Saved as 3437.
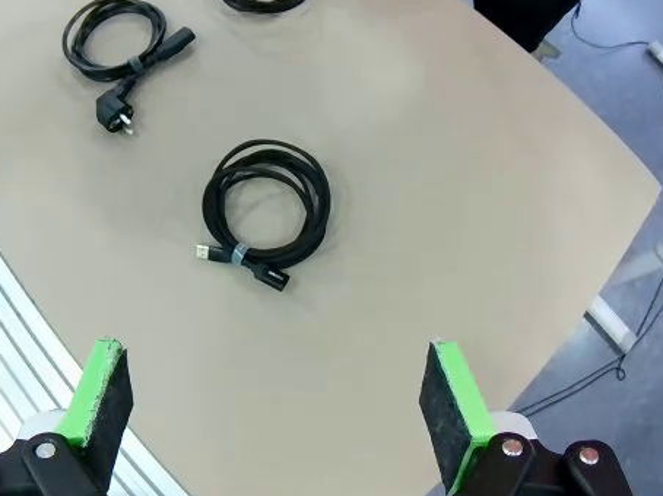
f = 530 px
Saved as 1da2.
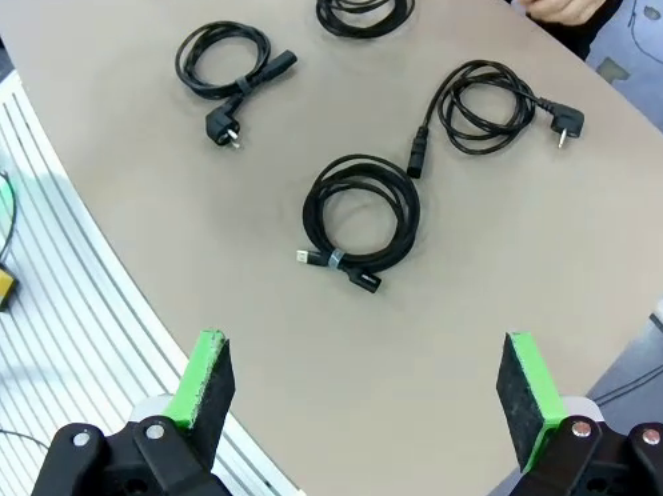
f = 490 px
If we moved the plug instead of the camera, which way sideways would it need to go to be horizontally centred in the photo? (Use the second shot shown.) right
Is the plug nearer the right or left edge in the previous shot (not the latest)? left
